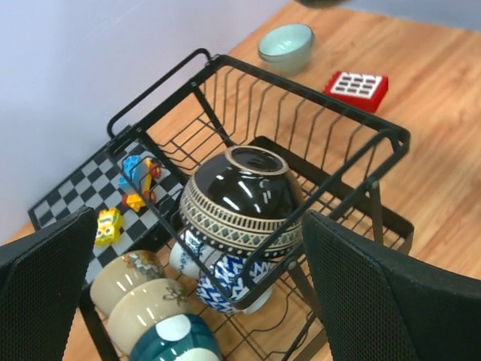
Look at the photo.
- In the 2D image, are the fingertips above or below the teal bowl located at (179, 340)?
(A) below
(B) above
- (B)
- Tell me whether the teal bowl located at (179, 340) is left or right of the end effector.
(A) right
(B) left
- (B)
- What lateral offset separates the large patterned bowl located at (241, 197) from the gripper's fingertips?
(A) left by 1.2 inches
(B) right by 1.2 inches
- (B)
